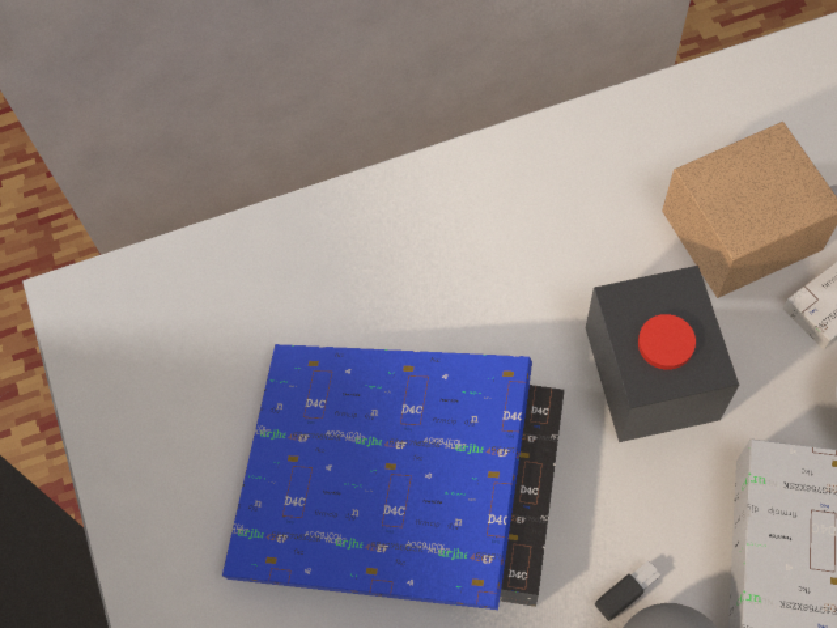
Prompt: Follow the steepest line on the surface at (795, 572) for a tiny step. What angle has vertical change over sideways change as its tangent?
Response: approx. 0 degrees

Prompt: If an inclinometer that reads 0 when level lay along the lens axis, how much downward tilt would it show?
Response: approx. 66 degrees

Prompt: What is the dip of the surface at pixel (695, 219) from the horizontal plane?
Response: approx. 90 degrees

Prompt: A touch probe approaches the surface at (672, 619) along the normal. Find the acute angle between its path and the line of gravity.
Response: approx. 37 degrees

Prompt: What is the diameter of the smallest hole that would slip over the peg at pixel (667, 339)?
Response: approx. 0.034m

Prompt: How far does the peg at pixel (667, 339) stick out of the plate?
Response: approx. 0.006m

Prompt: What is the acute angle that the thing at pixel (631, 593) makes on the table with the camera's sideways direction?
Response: approx. 38 degrees

